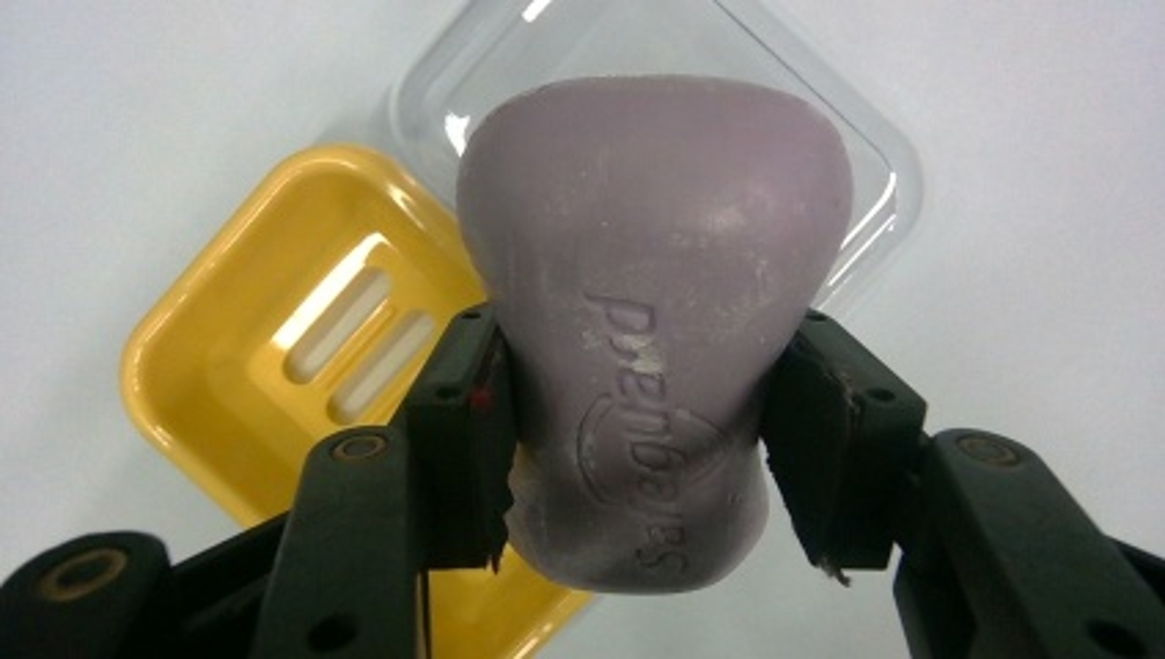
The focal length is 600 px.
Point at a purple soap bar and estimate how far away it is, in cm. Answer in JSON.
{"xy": [652, 188], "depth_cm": 6.5}
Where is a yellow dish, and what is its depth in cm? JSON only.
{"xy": [284, 339], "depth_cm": 17.3}
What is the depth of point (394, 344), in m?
0.173
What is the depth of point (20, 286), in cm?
18.5
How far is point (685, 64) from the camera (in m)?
0.172
